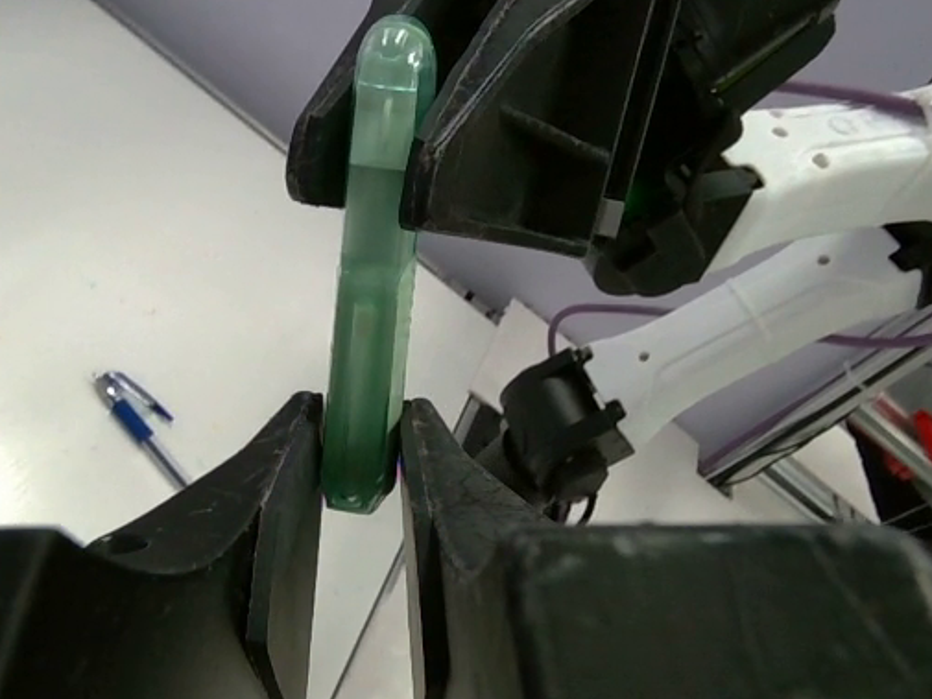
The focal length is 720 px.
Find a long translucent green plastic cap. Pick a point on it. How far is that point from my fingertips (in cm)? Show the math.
Where the fingertips would meet: at (362, 408), depth: about 14.9 cm
Long translucent green plastic cap: at (371, 283), depth: about 12.4 cm
Ahead = object depth - fingertip depth = 12.4 - 14.9 = -2.5 cm
Right of the fingertips: about 0.3 cm
Down from the fingertips: about -2.4 cm
Total distance = sqrt(ahead^2 + right^2 + down^2) = sqrt((-2.5)^2 + 0.3^2 + (-2.4)^2) = 3.5 cm
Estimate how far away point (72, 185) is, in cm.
55.3
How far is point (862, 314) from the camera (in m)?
0.43
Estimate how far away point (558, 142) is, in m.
0.15
